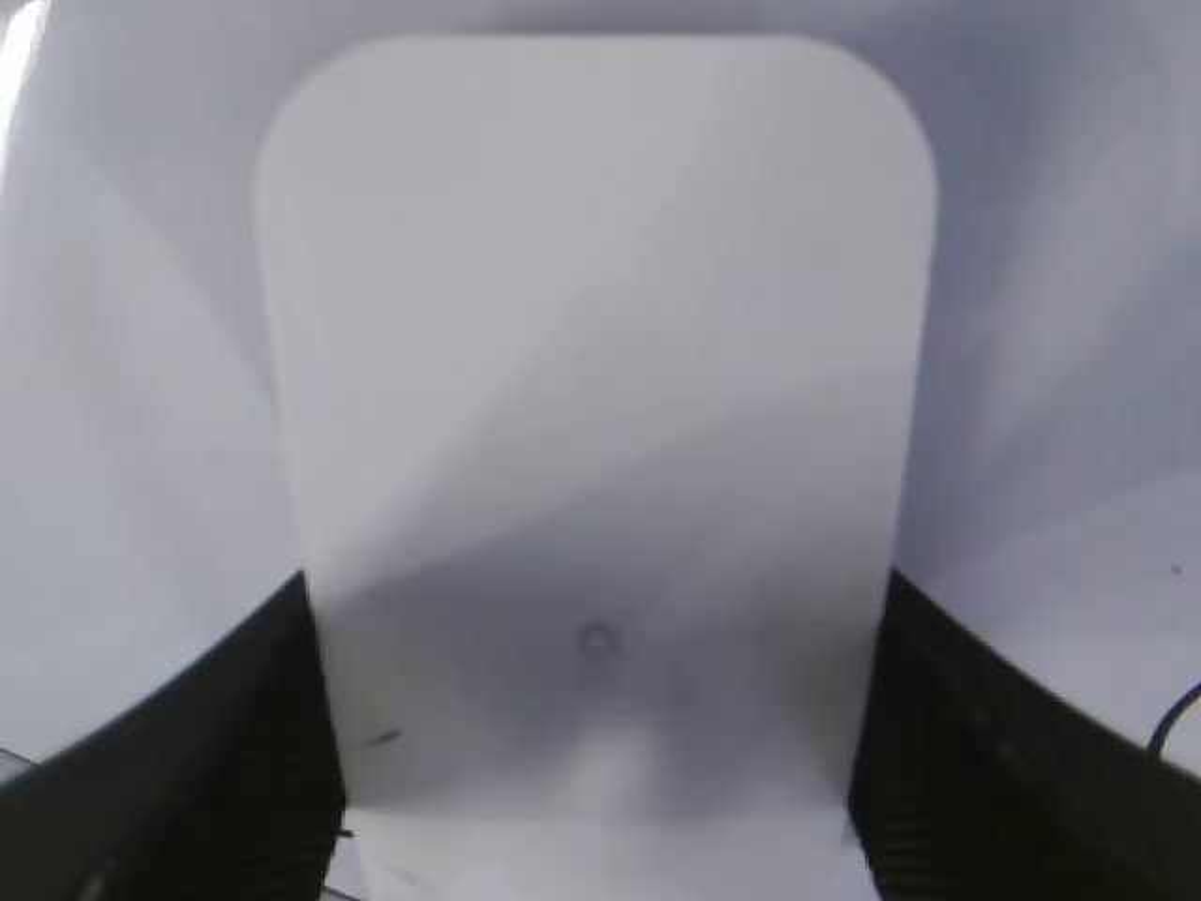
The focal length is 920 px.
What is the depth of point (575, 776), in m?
0.106
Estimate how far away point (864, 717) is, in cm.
10.2
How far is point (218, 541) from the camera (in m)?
0.143
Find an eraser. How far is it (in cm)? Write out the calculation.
Pixel: (595, 376)
Edges: (289, 468), (903, 468)
Span in the image = 903 - 289 = 614 px
Physical span ≈ 6.1 cm
Distance from the camera = focal length * physical span / span in the image = 920 * 6.1 / 614 = 9.1 cm
